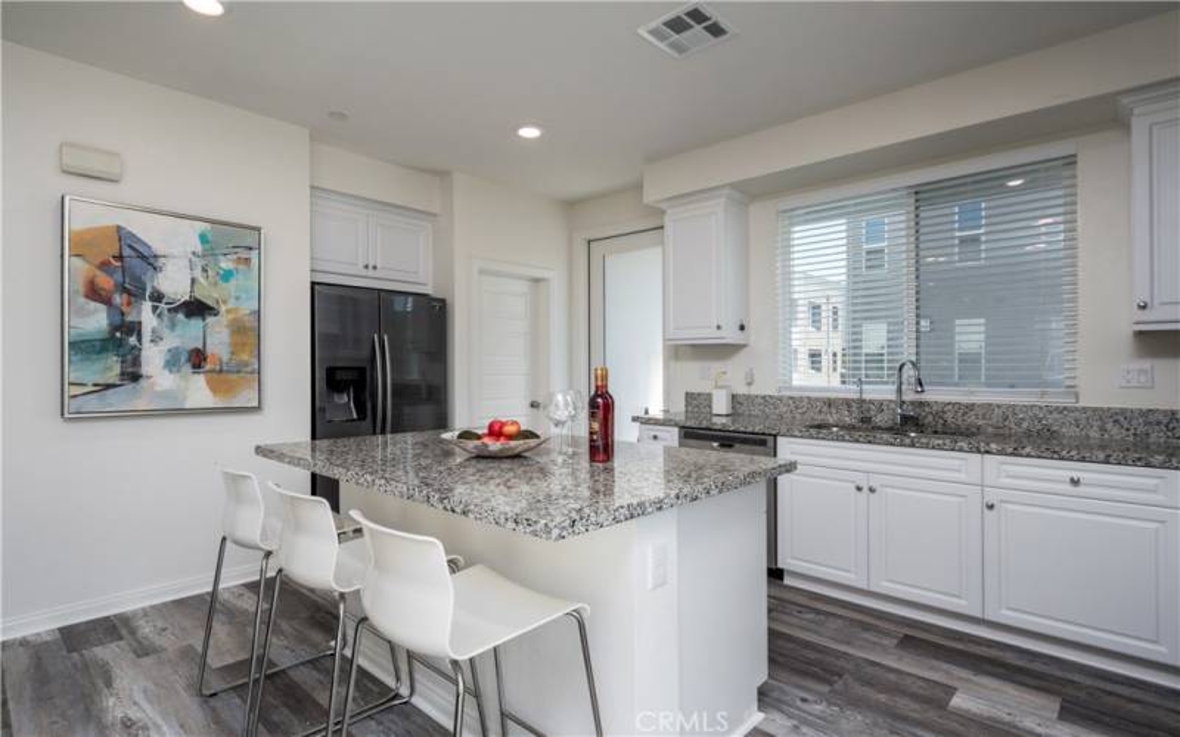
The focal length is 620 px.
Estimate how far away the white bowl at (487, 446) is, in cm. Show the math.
Edge pixels: (440, 438), (546, 439)
True span ≈ 34.9 cm
Span in pixels = sqrt((546 - 440)^2 + (439 - 438)^2) = 106 px
Distance from the camera = focal length * true span / span in pixels = 620 * 34.9 / 106 = 204.1 cm
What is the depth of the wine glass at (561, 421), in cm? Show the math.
Edge pixels: (564, 390), (559, 452)
True span ≈ 20.5 cm
Span in pixels = sqrt((564 - 559)^2 + (452 - 390)^2) = 62 px
Distance from the camera = focal length * true span / span in pixels = 620 * 20.5 / 62 = 205.0 cm
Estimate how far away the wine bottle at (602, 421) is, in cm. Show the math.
Edge pixels: (601, 365), (601, 463)
True span ≈ 30.1 cm
Span in pixels = 463 - 365 = 98 px
Distance from the camera = focal length * true span / span in pixels = 620 * 30.1 / 98 = 190.4 cm
